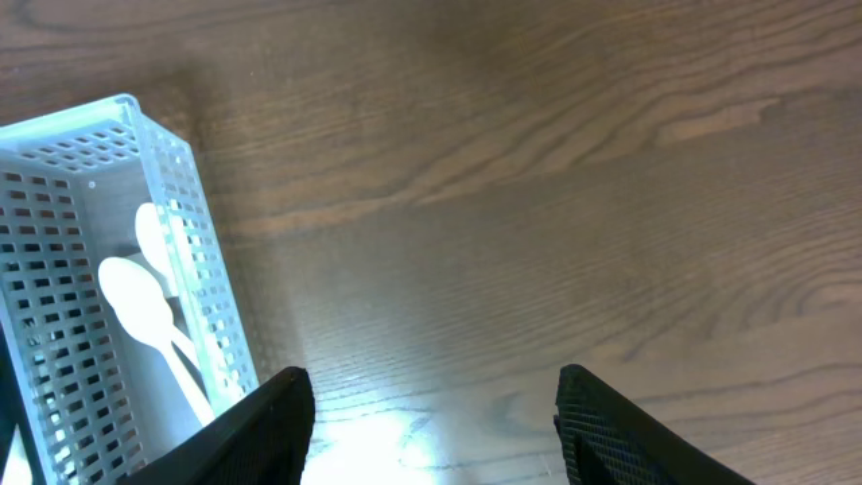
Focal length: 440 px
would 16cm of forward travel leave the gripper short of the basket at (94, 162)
Yes.
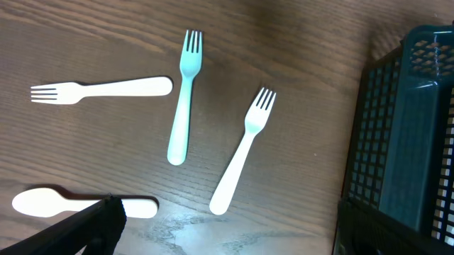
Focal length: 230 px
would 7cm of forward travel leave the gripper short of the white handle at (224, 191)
Yes.
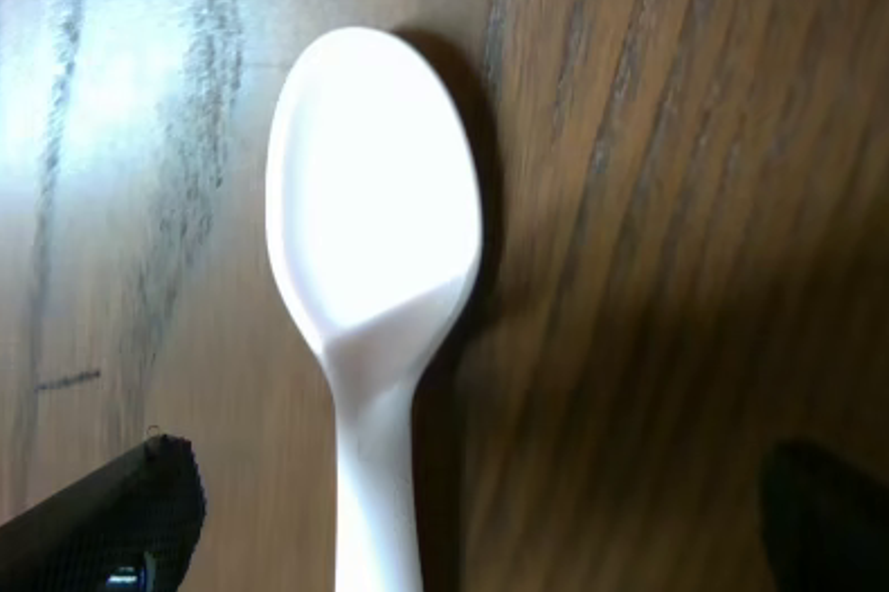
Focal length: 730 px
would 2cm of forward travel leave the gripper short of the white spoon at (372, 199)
Yes.
